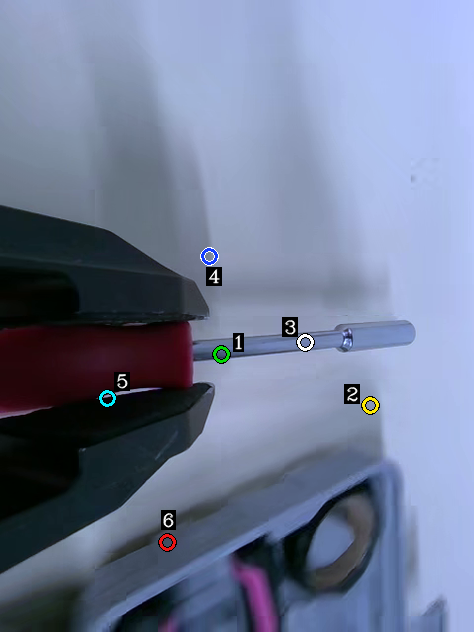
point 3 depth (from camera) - 11.1 centimeters
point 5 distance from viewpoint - 8.5 centimeters
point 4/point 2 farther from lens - point 2
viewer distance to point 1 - 10.3 centimeters
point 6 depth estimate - 11.0 centimeters
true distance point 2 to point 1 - 8.4 centimeters
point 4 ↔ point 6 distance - 8.4 centimeters
